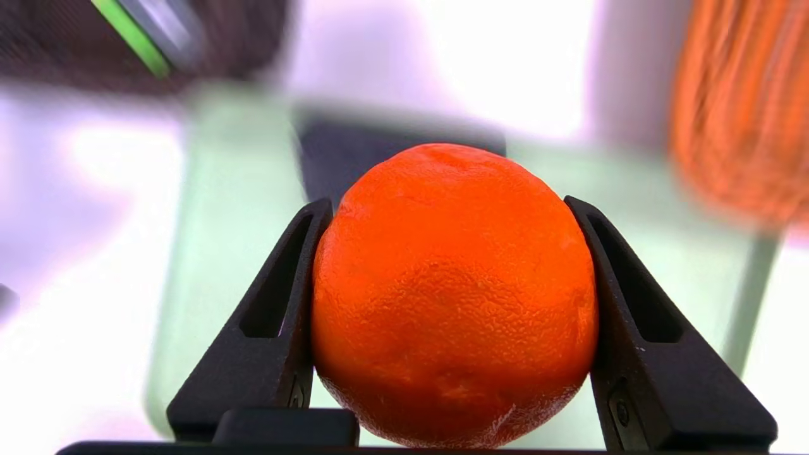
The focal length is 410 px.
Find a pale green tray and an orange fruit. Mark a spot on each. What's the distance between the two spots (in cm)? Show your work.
Pale green tray: at (703, 256), depth ≈ 23.8 cm
Orange fruit: at (456, 310), depth ≈ 7.7 cm
Offset across the image ≈ 16.4 cm
Depth offset = 23.8 − 7.7 = 16.1 cm
Total distance = √(offset across the image² + depth offset²) = √(16.4² + 16.1²) = 23.0 cm
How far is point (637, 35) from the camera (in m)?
0.25
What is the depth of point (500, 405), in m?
0.08
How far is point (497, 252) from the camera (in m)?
0.08
